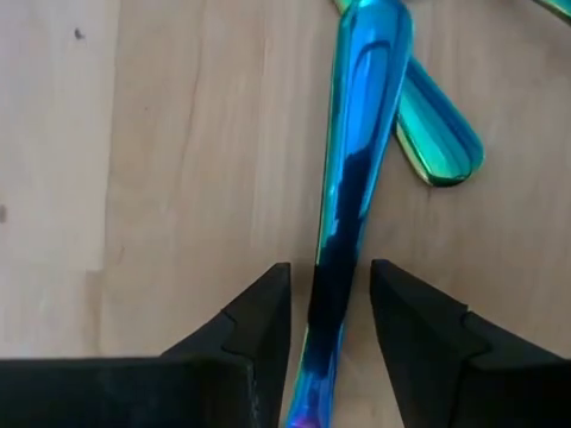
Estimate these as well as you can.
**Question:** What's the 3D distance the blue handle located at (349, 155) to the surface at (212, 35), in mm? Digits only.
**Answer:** 50

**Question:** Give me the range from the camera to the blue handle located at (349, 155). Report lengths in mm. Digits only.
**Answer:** 99

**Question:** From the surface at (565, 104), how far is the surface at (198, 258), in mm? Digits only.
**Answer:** 103

